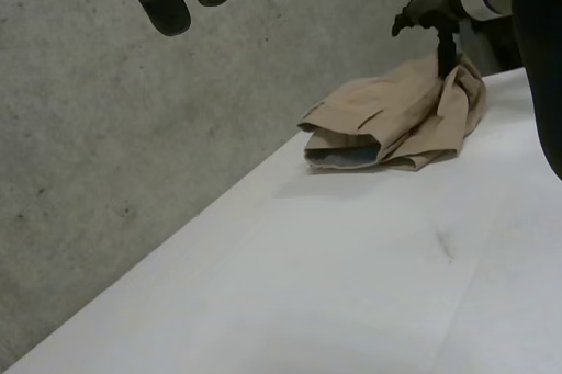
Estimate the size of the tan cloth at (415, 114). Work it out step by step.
Actual size: about 26.9 cm
Edge pixels: (306, 151), (485, 92)
Size in pixels = sqrt((485 - 306)^2 + (151 - 92)^2) = 188 px
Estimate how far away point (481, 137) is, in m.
0.514
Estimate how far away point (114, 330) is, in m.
0.487
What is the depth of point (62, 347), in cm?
51.4
